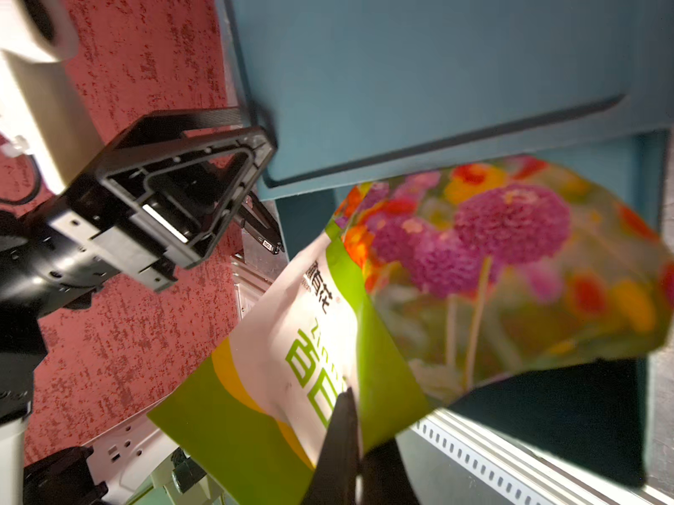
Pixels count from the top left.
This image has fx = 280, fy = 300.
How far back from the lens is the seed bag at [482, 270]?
The depth is 0.080 metres.
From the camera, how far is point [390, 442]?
I'd say 0.071 metres.
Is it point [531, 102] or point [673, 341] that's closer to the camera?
Looks like point [531, 102].
